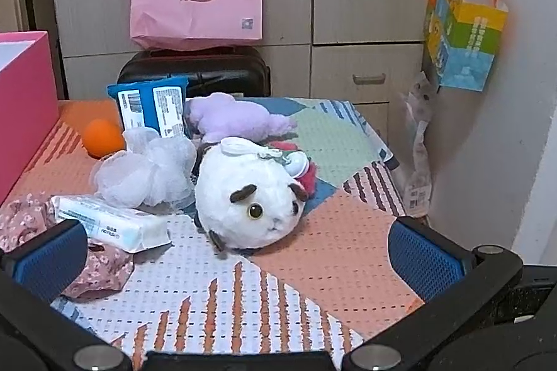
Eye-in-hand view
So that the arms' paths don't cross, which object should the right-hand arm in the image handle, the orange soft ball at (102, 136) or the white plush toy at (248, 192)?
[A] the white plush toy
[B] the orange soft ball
[A]
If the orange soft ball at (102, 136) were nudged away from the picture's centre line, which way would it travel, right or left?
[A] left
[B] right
[A]
